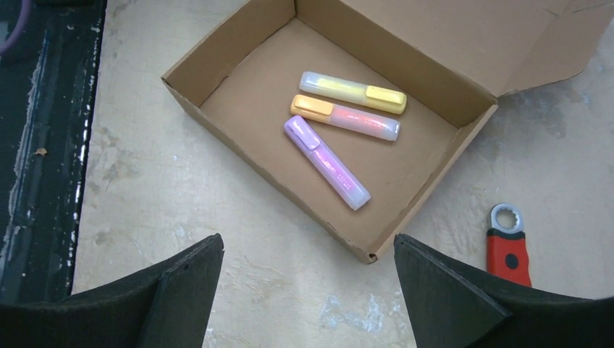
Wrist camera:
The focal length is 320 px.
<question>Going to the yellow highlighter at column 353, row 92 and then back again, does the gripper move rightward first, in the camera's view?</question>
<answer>yes</answer>
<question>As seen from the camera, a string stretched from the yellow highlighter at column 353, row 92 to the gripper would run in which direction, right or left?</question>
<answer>left</answer>
